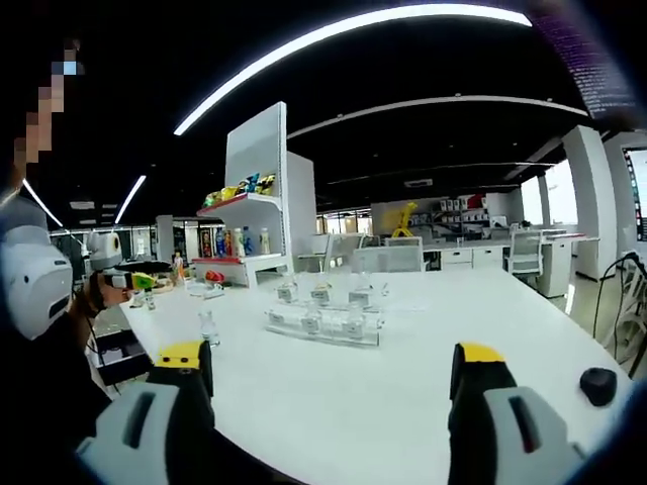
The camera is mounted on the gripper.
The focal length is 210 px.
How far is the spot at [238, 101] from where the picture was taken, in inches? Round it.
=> 85in
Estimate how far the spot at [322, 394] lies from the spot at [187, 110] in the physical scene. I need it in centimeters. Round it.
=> 317cm
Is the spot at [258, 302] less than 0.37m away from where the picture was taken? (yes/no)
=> No
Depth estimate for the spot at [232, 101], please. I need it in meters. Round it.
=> 2.13m
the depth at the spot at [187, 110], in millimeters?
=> 1895mm
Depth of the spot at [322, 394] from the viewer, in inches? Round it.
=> 11in
